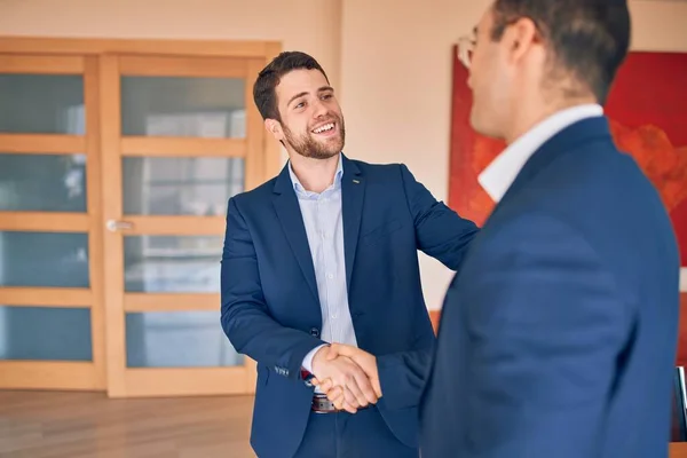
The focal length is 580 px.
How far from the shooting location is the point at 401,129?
3.49 meters

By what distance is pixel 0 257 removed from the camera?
3.96 m

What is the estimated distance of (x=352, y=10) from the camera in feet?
11.2

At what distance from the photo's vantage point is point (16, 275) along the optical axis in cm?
397

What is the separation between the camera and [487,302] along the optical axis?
0.61 meters

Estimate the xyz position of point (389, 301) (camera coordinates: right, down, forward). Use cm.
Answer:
(11, 18, 143)

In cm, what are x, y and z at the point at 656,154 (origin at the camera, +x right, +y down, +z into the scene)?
(185, -44, 346)

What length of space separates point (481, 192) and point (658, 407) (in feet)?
9.56

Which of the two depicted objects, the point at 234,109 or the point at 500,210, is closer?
the point at 500,210

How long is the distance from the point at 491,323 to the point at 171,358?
3.73 metres

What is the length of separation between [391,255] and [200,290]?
2742 mm

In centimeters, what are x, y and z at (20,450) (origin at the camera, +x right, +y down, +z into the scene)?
(-176, 121, 318)

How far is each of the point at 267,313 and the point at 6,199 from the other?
3.29 meters

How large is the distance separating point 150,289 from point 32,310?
2.78 feet

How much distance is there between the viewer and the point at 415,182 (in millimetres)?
1533

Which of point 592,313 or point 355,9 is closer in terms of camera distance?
point 592,313

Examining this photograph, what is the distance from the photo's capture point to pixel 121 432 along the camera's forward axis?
11.1 ft

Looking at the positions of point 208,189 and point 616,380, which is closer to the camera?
point 616,380

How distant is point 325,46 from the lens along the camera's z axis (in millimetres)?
3660

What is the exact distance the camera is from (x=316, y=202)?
1.50 meters

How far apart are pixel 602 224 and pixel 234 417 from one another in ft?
11.1
